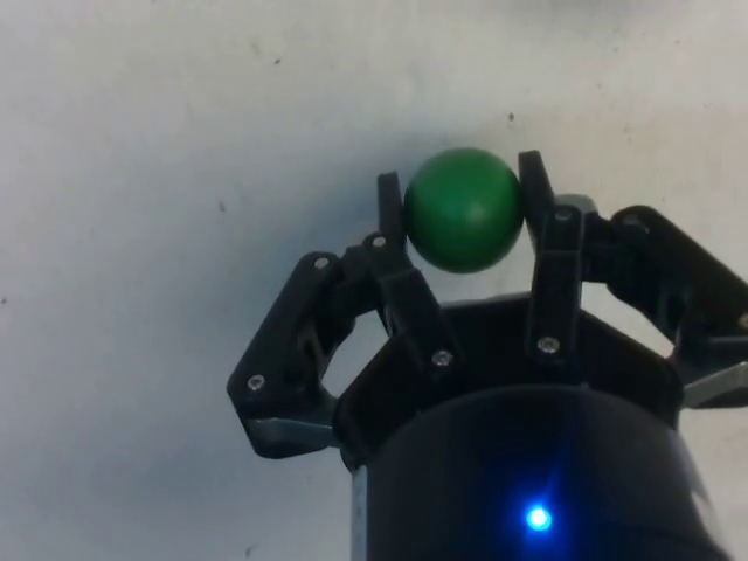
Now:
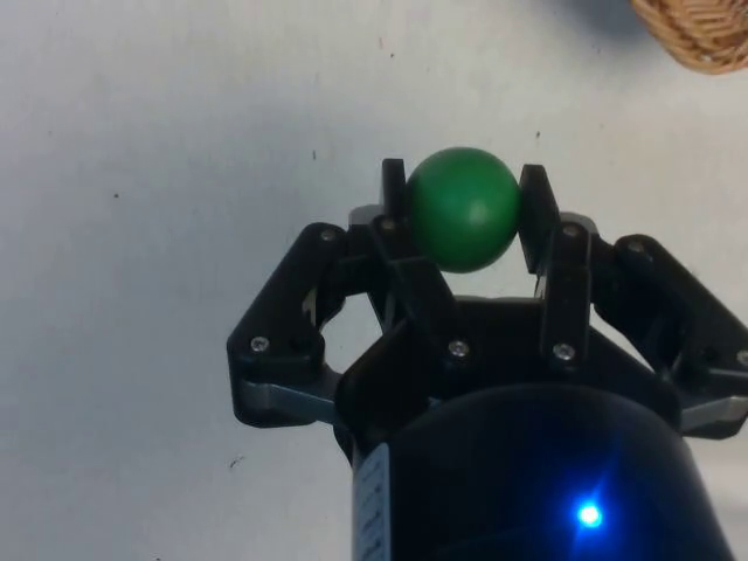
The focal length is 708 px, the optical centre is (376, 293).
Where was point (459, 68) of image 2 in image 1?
[380, 50]
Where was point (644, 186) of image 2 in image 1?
[678, 151]
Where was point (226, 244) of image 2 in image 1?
[153, 323]
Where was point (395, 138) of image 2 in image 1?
[321, 158]
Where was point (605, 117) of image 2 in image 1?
[602, 72]
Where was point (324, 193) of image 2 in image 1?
[252, 242]
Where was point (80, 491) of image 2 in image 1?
out of view
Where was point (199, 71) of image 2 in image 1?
[45, 128]
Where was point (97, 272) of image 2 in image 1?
[17, 380]
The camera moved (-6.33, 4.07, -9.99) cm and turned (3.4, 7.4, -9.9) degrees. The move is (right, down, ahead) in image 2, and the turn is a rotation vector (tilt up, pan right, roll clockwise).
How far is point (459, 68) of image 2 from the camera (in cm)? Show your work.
Match in image 1: (380, 50)
Lens distortion: small
With the camera's turn undone = (380, 50) rotated by (-3.4, -7.4, 9.9) degrees = (327, 91)
Disparity in x = 327 - 459 = -132 px
Pixels from centre = 327 - 376 = -49 px
Depth = (focal length * move right - pixels from centre * move ahead) / disparity = (708 * (-6.33) - (-49) * (-9.99)) / (-132) = (-4481.64 - 489.51) / (-132) = -4971.15 / (-132) = 37.7 cm
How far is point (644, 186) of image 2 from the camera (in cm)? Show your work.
Match in image 1: (678, 151)
Lens distortion: small
With the camera's turn undone = (678, 151) rotated by (-3.4, -7.4, 9.9) degrees = (589, 243)
Disparity in y = 243 - 186 = 57 px
Pixels from centre = 243 - 293 = -50 px
Depth = (focal length * move down - pixels from centre * move ahead) / disparity = (708 * 4.07 - (-50) * (-9.99)) / 57 = (2881.56 - 499.5) / 57 = 2382.06 / 57 = 41.8 cm
